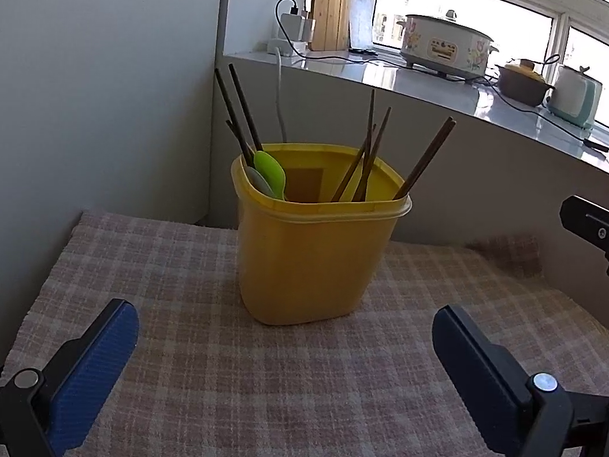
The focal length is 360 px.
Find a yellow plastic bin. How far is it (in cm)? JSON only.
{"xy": [315, 255], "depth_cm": 27.1}
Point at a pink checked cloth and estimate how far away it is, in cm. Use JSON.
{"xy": [281, 394], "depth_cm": 25.7}
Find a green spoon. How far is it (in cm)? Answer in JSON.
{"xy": [270, 174], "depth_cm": 29.8}
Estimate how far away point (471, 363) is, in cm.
7.6
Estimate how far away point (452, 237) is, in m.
0.50
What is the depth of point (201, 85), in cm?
55.5
